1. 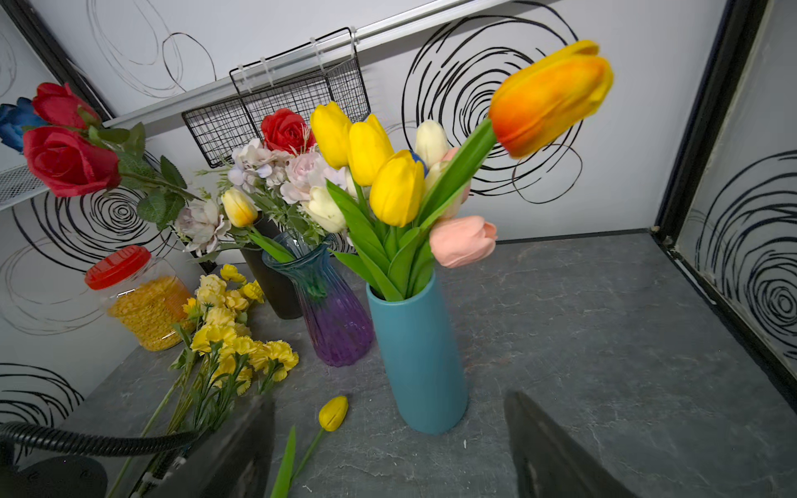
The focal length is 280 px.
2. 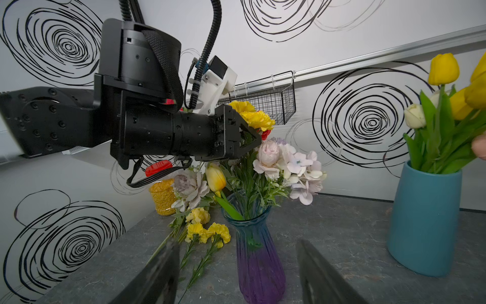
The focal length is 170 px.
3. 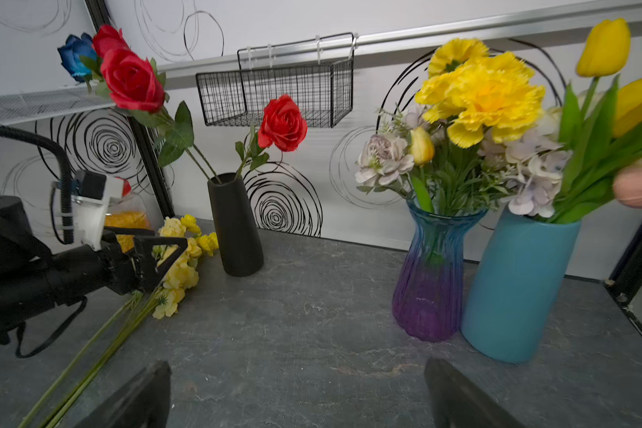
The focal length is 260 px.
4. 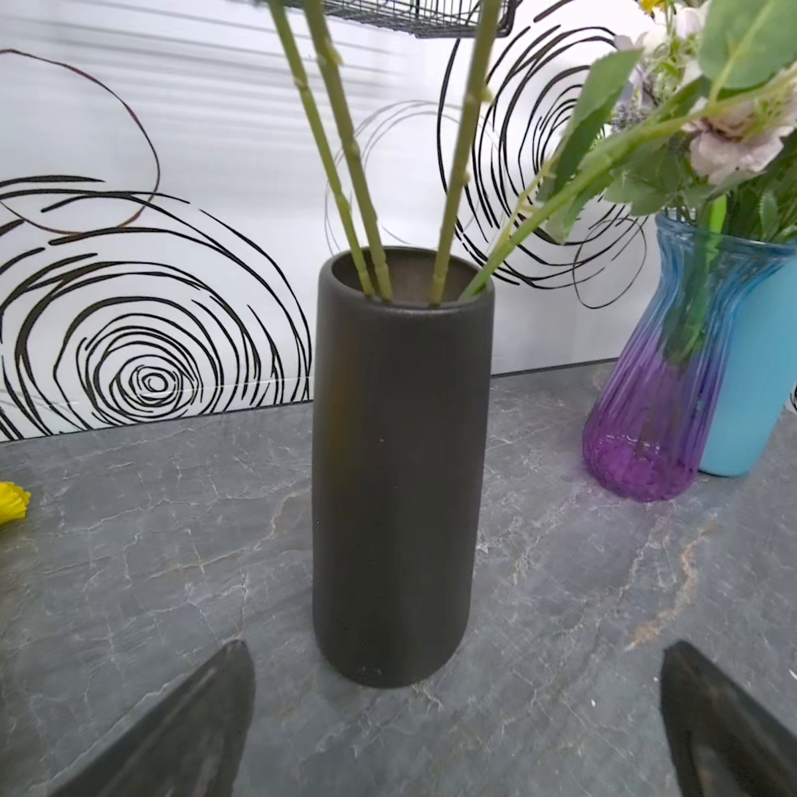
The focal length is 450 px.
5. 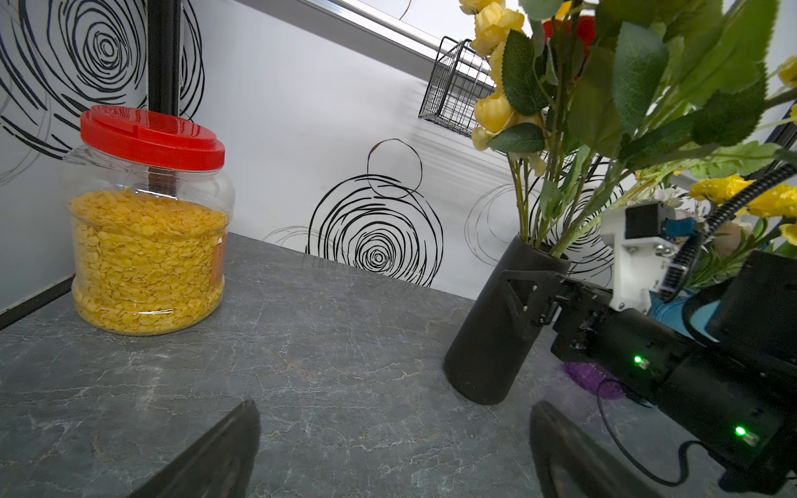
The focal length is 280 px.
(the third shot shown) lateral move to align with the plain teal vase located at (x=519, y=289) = Right 11.0 inches
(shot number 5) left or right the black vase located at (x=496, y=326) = Right
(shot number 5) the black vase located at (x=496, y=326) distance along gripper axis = 8.2 inches
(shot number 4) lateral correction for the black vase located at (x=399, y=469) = Left
